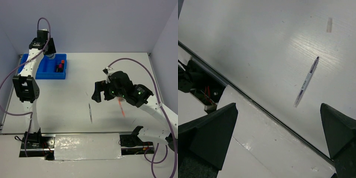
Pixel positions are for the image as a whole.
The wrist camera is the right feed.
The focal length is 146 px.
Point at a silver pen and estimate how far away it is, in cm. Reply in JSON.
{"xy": [306, 81], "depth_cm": 37.6}
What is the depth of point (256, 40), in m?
0.435
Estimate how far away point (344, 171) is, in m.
0.089
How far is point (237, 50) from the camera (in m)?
0.466
